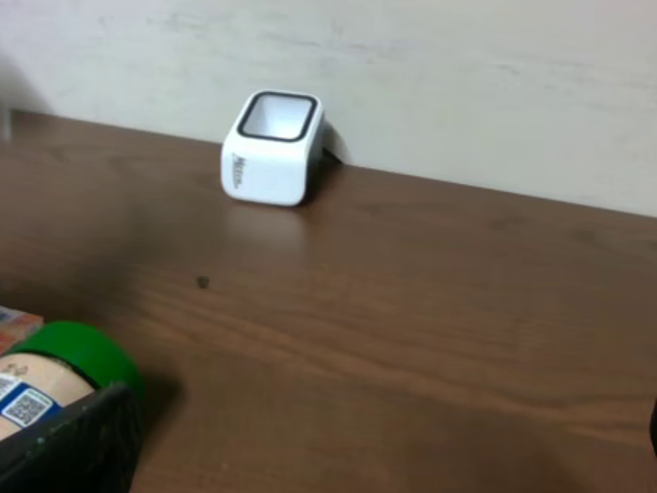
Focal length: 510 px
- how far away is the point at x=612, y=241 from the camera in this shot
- 48.0 cm
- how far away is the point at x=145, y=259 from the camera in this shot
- 44.1 cm
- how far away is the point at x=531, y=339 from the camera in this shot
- 35.7 cm
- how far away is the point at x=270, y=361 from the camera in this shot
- 34.0 cm
